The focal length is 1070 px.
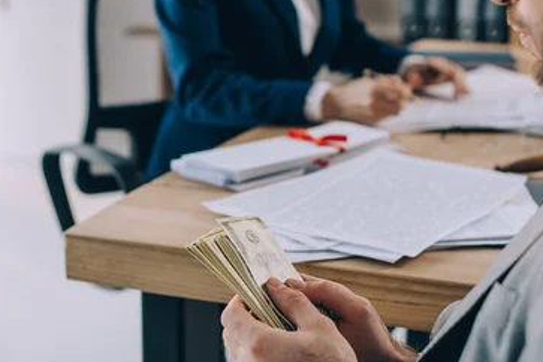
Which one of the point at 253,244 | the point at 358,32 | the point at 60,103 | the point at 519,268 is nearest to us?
the point at 519,268

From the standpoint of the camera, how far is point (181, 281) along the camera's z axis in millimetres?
1186

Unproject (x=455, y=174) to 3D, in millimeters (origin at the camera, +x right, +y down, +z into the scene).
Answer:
(240, -9, 1417)

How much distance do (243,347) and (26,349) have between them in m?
1.85

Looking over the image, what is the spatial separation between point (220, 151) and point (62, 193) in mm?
522

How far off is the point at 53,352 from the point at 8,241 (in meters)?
0.89

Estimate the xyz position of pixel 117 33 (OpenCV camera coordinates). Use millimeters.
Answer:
(-321, -307, 2222)

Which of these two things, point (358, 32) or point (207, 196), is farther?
point (358, 32)

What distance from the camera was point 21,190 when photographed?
399 centimetres

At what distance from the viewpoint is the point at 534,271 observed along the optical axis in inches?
26.8

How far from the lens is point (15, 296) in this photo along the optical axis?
298cm

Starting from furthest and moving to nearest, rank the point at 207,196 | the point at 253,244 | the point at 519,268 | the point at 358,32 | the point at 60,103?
the point at 60,103, the point at 358,32, the point at 207,196, the point at 253,244, the point at 519,268

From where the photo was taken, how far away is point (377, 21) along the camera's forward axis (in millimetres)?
3931

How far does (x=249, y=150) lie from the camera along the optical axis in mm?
1512

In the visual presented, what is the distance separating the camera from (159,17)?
2018 millimetres

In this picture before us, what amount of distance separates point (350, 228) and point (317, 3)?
3.70 feet

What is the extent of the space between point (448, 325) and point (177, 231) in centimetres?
51

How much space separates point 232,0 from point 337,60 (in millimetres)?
438

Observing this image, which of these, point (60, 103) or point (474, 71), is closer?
point (474, 71)

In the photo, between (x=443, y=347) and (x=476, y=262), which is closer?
(x=443, y=347)

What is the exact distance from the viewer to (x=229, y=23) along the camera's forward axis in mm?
2050

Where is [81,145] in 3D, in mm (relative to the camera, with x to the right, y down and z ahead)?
(-352, -65, 1973)

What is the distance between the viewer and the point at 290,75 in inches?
84.5
